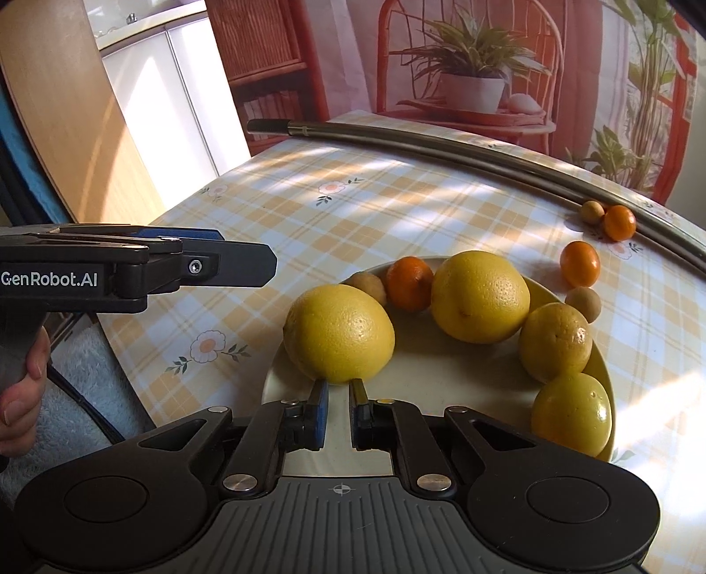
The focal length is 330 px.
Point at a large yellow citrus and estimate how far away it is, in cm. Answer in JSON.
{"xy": [339, 335], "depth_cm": 15.0}
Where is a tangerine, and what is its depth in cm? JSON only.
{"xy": [579, 262], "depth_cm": 19.3}
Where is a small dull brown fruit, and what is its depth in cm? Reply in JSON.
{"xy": [584, 300], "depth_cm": 17.6}
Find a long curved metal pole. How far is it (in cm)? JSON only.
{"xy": [489, 160], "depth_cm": 32.0}
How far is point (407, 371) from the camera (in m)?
0.19
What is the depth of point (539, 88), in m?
0.48
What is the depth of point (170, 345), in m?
0.24
